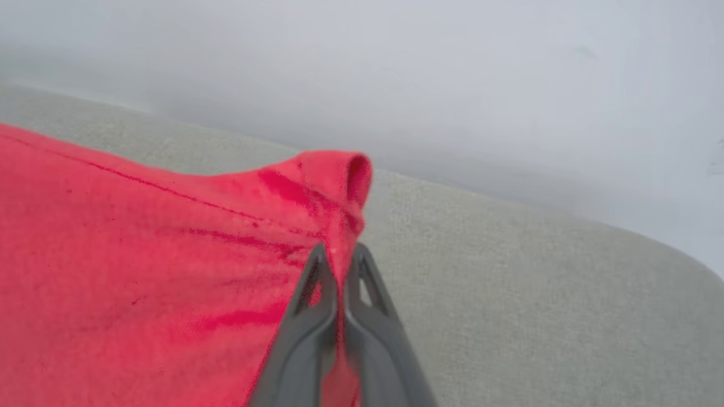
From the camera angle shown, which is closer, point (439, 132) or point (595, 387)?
point (595, 387)

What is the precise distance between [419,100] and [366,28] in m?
0.10

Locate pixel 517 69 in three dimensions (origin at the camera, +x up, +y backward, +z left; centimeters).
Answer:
(13.5, -42.7, -15.7)

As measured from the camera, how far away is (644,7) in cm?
36.4

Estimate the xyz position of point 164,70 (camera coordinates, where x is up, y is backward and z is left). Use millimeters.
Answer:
(164, -486, 242)

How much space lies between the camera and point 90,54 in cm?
48.4

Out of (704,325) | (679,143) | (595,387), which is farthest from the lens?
(679,143)

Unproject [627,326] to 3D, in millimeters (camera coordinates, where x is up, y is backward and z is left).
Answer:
(-101, -333, -218)

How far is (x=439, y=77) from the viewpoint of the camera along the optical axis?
1.462ft

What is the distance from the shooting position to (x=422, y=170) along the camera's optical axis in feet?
1.82

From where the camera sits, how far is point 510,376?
0.932 feet

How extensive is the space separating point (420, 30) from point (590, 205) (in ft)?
1.11

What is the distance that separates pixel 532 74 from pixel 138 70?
458mm

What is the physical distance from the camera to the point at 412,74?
0.45 meters

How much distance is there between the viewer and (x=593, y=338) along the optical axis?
31.8cm

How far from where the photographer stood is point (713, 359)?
336 mm

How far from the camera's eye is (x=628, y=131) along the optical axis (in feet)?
1.52

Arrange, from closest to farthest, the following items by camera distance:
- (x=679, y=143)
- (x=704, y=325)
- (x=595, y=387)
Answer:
(x=595, y=387)
(x=704, y=325)
(x=679, y=143)

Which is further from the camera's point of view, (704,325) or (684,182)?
(684,182)

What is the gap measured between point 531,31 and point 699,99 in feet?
0.62

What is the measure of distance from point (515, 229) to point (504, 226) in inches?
0.44

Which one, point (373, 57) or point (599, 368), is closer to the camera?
point (599, 368)

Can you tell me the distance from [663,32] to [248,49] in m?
0.40
